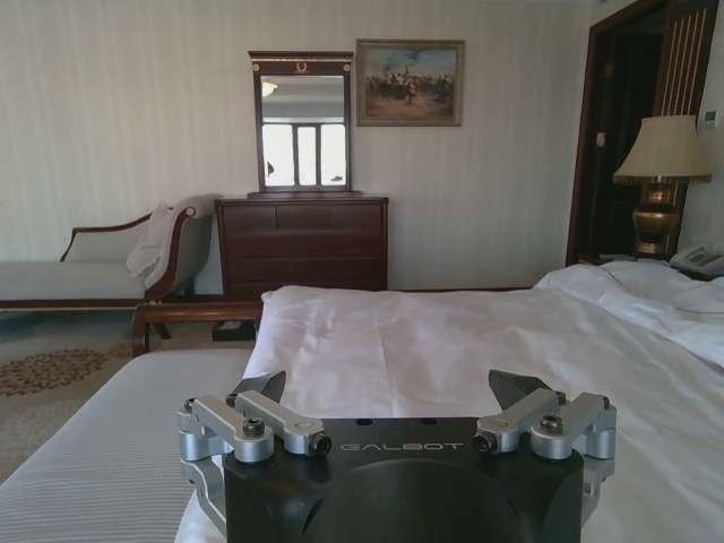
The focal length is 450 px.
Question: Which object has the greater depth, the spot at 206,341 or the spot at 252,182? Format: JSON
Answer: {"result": "spot at 252,182"}

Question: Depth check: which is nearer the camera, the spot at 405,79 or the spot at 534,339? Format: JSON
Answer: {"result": "spot at 534,339"}

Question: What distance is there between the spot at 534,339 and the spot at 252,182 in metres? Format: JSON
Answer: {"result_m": 2.75}

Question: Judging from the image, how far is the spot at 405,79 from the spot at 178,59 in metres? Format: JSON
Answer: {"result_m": 1.66}

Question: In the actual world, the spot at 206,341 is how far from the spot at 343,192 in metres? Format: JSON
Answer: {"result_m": 1.41}

